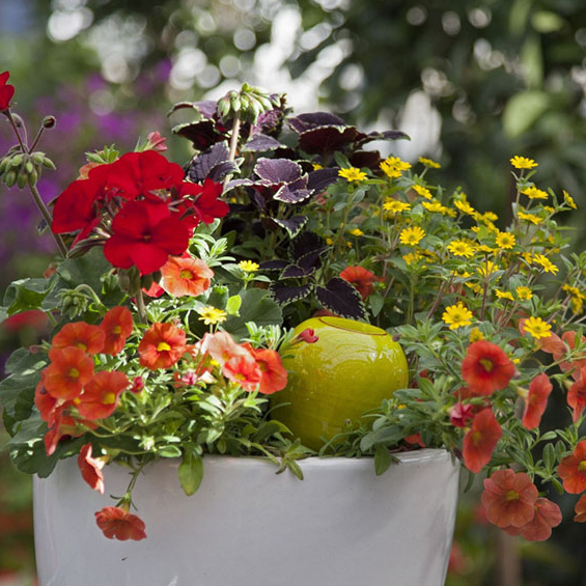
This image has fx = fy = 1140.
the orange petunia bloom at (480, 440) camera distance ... 86 cm
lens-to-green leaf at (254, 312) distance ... 99 cm
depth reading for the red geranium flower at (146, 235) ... 85 cm
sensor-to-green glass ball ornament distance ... 95 cm
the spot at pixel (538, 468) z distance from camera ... 94 cm
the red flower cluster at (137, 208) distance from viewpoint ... 86 cm
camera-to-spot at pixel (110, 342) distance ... 89 cm
